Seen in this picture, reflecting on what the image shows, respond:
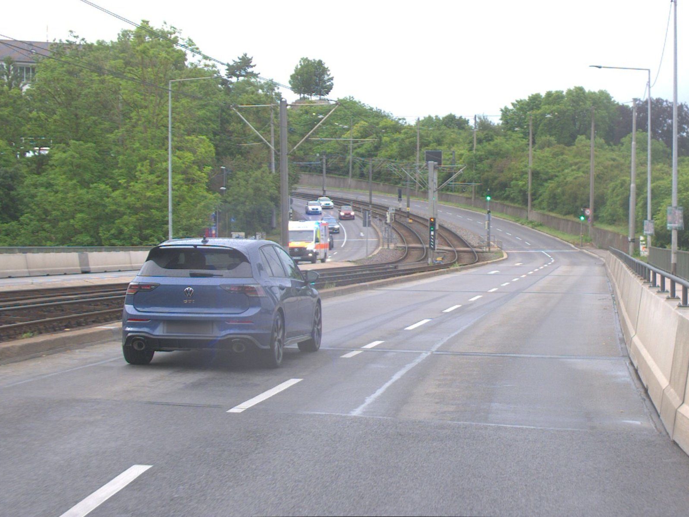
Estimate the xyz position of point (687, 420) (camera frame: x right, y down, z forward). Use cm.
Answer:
(258, 121, 1107)

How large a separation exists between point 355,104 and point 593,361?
34.5 metres

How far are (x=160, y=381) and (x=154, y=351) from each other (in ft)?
2.25

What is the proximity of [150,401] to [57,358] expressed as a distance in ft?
14.5

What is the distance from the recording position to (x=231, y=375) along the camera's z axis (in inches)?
609

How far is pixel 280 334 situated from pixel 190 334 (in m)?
1.32

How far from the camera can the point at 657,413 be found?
13.1 m

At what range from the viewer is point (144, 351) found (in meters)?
15.4

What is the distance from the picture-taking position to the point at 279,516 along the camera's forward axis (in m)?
8.05

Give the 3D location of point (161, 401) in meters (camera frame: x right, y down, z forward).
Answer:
(-1.60, 1.24, 12.93)

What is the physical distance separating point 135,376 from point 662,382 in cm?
532

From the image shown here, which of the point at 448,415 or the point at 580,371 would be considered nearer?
the point at 448,415

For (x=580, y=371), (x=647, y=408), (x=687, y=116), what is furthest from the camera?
(x=687, y=116)

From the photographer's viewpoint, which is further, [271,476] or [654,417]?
[654,417]

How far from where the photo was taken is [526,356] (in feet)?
61.1

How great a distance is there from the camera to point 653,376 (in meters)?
15.7

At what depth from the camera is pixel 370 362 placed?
17080 millimetres

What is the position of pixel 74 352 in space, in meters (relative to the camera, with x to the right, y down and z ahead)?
(-3.30, 1.13, 18.04)

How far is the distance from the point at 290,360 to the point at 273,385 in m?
2.89

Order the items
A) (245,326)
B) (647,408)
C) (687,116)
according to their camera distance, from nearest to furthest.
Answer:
(647,408), (245,326), (687,116)

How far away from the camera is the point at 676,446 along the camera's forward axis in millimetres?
10978

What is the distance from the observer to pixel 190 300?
15332 millimetres

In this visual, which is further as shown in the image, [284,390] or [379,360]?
[379,360]
